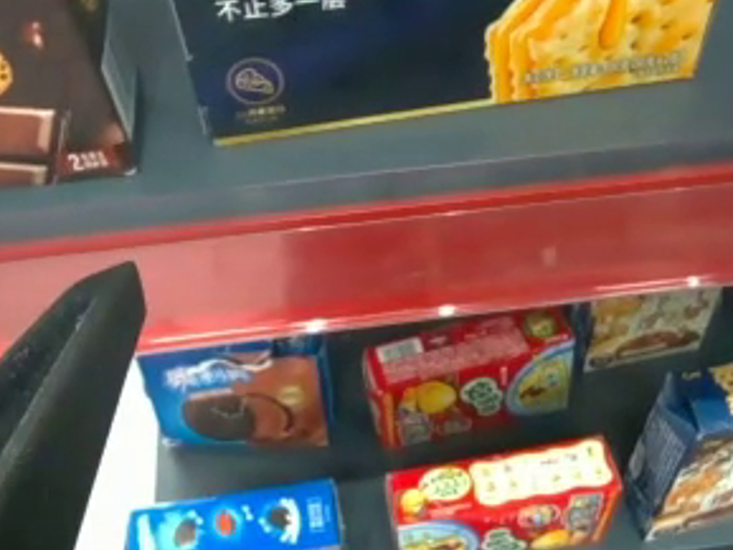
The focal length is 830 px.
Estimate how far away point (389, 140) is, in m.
0.245
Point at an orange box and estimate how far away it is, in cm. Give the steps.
Position in the image: (495, 505)
Edge pixels: (395, 525), (620, 485)
Span in the image = √((620 − 395)² + (525 − 485)²) = 229 px
Physical span ≈ 14.0 cm
Depth = focal length × physical span / span in the image = 830 × 14.0 / 229 = 50.7 cm
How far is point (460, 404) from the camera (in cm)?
58.2
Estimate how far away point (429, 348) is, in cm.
56.0
